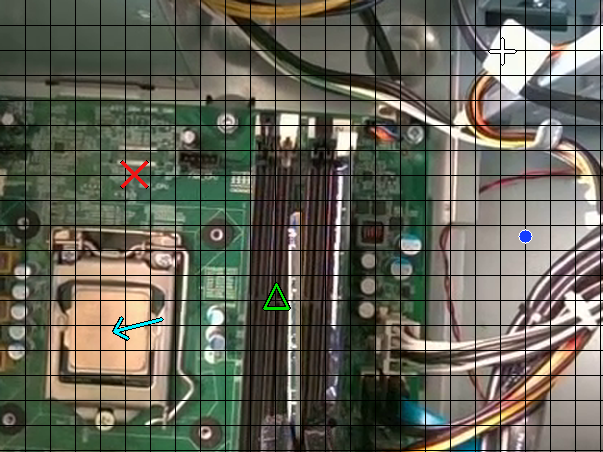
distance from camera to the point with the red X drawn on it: 8.6 inches
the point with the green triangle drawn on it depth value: 8.5 inches
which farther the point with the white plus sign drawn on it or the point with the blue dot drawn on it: the point with the blue dot drawn on it
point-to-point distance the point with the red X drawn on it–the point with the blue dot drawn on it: 6.4 inches
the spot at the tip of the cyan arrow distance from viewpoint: 8.3 inches
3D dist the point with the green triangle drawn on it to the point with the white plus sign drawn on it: 4.5 inches
